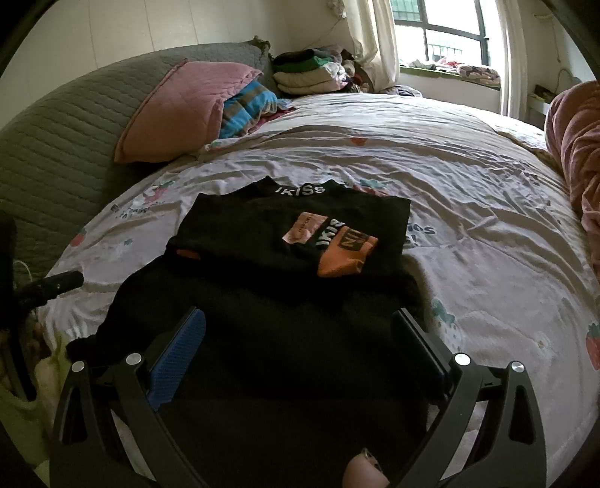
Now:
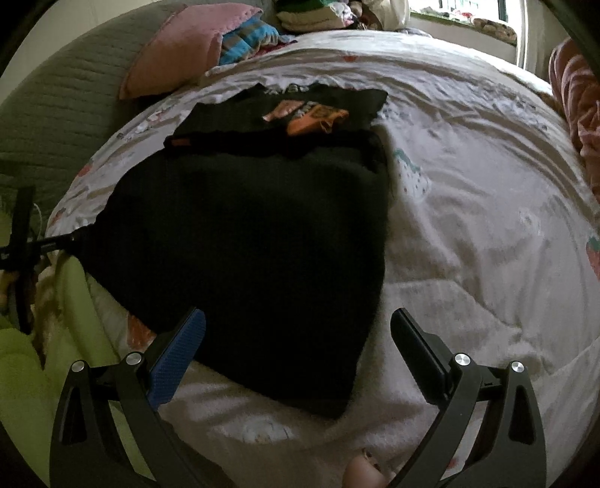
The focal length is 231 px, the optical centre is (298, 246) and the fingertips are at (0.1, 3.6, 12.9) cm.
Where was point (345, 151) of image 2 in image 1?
[381, 300]
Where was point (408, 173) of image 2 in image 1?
[445, 328]
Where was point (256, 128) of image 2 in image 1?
[278, 259]
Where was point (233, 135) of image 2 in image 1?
[252, 266]
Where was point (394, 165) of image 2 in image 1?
[430, 319]
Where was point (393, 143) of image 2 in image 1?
[427, 286]
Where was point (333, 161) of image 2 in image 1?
[372, 318]
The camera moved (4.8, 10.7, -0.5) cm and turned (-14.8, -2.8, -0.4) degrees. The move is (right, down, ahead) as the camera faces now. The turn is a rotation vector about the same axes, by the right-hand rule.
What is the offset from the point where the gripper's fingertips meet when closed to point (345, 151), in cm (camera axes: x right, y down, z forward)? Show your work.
Same point in image 1: (381, 300)
Lens distortion: too large to triangulate
Depth by eye ≈ 24.0 cm
Right of the camera ≈ 5.3 cm
Down from the camera ≈ -10.7 cm
From the fingertips = (right, down, depth) - fingertips = (5.3, -10.7, 24.0) - (0.1, 3.6, 12.9) = (5.2, -14.3, 11.1) cm
If I closed now, would that point be between the fingertips? no
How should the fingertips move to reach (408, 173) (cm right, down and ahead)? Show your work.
Same point in image 1: (445, 328)
Lens distortion: too large to triangulate
Depth by eye ≈ 18.5 cm
Right of the camera ≈ 10.1 cm
Down from the camera ≈ -6.7 cm
From the fingertips = (right, down, depth) - fingertips = (10.1, -6.7, 18.5) - (0.1, 3.6, 12.9) = (10.0, -10.3, 5.6) cm
If I closed now, would that point be between the fingertips? no
